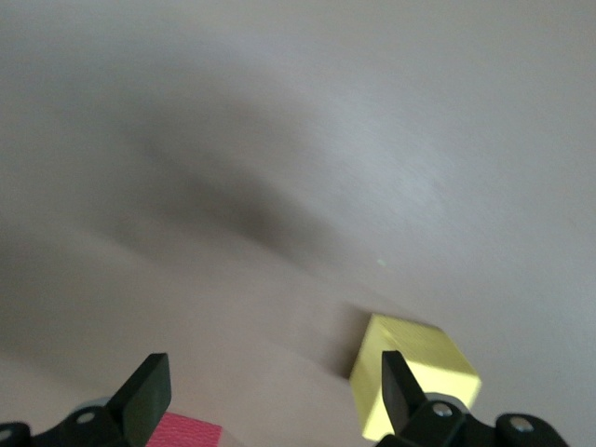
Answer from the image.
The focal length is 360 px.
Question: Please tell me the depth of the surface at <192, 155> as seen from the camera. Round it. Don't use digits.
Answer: Twenty-four centimetres

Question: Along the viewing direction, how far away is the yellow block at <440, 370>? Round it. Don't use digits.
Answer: Twenty-two centimetres

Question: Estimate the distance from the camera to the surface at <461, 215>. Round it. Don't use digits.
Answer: Twenty-five centimetres

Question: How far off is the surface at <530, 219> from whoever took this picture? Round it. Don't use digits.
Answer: Twenty-six centimetres

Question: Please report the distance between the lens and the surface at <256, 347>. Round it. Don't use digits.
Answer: Twenty-eight centimetres

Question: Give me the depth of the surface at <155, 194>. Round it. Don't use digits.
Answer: Twenty-five centimetres

